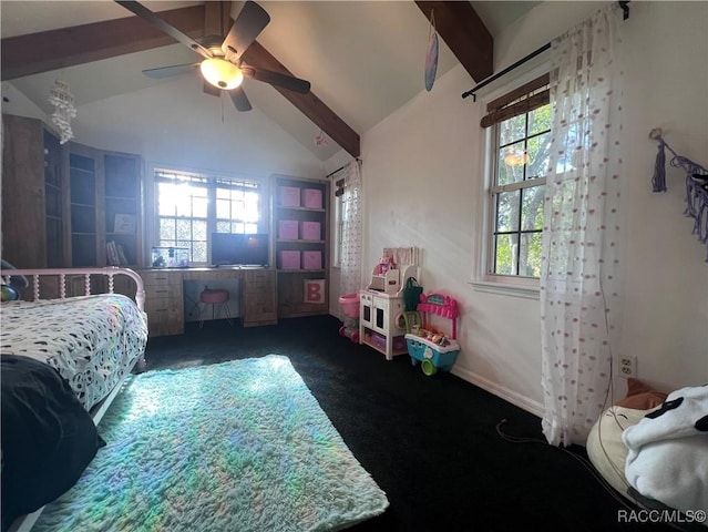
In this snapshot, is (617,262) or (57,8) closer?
(617,262)

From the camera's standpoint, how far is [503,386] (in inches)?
79.5

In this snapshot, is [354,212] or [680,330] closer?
[680,330]

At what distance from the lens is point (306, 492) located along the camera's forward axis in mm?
1187

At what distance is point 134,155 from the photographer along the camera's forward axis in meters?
3.46

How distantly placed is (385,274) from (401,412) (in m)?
1.44

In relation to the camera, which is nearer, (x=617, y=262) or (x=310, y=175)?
(x=617, y=262)

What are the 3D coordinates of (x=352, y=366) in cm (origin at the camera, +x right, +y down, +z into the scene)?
(-1, 92, 257)

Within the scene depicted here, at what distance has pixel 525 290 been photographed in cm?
186

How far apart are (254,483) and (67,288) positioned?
2793mm

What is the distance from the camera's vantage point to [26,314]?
1.55 m

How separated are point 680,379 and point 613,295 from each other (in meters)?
0.43

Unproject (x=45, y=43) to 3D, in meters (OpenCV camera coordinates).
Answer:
(-2.49, -1.80, 2.25)

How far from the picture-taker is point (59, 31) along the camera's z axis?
2.29 metres

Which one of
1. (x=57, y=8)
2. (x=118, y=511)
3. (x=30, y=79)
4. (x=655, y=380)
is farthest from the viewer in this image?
(x=30, y=79)

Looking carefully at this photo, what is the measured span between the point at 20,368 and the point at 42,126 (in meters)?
2.67

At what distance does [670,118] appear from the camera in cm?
128

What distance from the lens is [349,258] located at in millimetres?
3896

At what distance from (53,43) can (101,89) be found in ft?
3.83

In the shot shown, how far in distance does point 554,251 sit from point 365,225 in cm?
242

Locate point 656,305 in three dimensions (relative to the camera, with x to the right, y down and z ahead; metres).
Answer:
(1.46, 0.19, 1.34)

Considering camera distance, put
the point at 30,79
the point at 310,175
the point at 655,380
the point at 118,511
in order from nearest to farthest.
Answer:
the point at 118,511 < the point at 655,380 < the point at 30,79 < the point at 310,175

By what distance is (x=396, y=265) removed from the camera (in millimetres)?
3079
